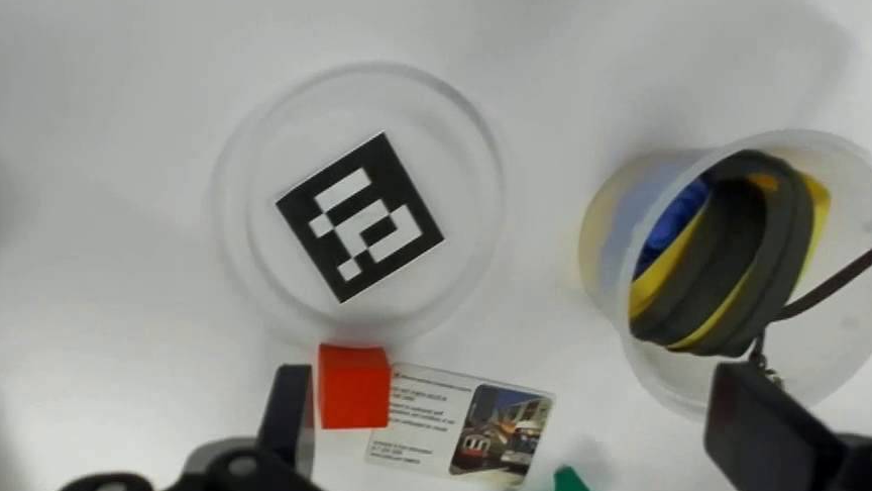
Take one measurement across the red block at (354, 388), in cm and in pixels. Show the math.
True size ~ 3.7 cm
Endpoints: (354, 347), (354, 429)
Size in pixels = 429 - 347 = 82 px
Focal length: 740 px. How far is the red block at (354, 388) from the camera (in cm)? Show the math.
Depth = focal length * true size / size in pixels = 740 * 3.7 / 82 = 33.4 cm
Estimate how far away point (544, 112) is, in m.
0.32
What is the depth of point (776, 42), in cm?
32.7
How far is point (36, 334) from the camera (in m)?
0.32
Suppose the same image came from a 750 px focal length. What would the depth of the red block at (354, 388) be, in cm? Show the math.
Depth = focal length * true size / size in pixels = 750 * 3.7 / 82 = 33.8 cm
